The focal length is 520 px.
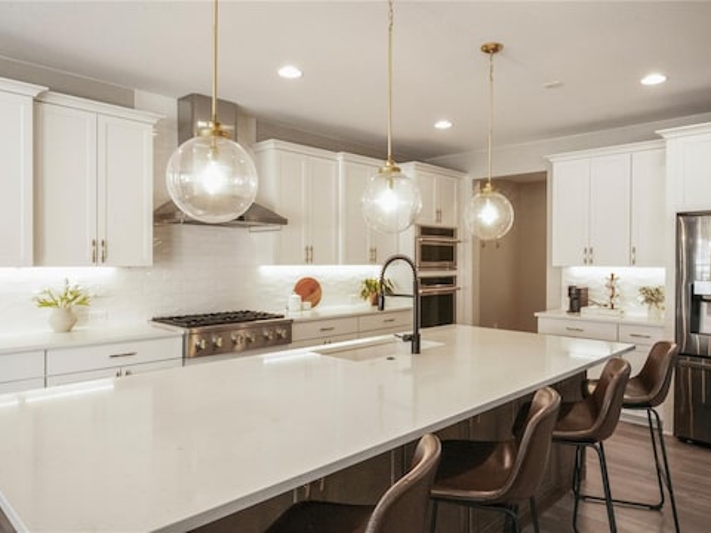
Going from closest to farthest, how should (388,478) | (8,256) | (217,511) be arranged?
(217,511) → (388,478) → (8,256)

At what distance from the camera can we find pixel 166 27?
2.95 m

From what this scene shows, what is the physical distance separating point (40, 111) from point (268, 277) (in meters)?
2.13

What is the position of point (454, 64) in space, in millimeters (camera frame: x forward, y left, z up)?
(3342, -645, 1318)

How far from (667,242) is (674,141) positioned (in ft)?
2.65

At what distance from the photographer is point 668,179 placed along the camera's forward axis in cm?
397

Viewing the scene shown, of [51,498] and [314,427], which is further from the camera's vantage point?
[314,427]

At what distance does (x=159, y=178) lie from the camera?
4189 mm

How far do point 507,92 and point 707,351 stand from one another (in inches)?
96.3

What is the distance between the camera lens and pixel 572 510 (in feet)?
9.20

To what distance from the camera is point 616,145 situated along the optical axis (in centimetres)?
461

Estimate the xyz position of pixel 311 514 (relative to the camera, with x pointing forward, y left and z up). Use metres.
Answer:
(1.46, 0.12, -0.69)

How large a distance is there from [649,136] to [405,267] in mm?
2765

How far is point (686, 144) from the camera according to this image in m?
3.89

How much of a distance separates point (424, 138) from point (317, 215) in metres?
1.52

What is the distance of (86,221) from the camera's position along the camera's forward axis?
3582 mm

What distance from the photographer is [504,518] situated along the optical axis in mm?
2486

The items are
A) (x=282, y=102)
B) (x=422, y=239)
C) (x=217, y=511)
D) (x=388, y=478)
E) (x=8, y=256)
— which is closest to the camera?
(x=217, y=511)

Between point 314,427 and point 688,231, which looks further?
point 688,231

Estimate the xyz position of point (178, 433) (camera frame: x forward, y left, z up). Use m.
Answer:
(1.48, 0.48, -0.46)

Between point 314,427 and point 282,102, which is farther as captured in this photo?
point 282,102

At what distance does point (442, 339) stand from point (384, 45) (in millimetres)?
1805

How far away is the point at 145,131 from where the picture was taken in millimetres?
3839
